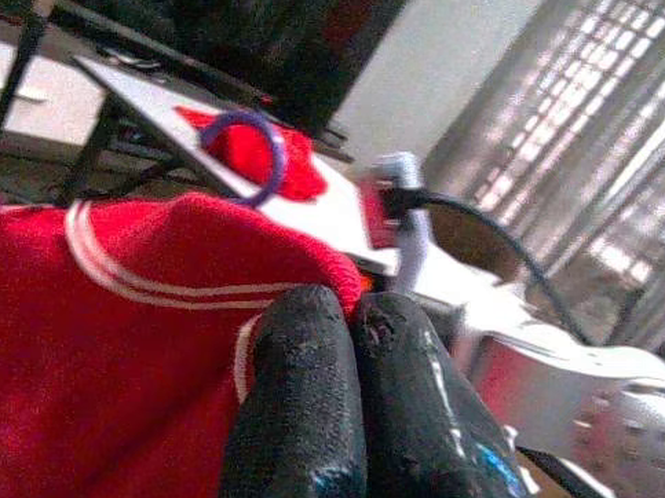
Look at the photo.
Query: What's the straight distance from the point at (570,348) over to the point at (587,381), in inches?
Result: 0.7 inches.
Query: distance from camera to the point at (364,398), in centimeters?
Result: 7.1 centimeters.
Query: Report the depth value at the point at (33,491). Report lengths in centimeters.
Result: 14.9 centimeters.
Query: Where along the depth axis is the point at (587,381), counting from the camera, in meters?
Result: 0.249 meters.
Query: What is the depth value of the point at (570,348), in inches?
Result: 10.3 inches.
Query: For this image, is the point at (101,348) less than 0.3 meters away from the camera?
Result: Yep.
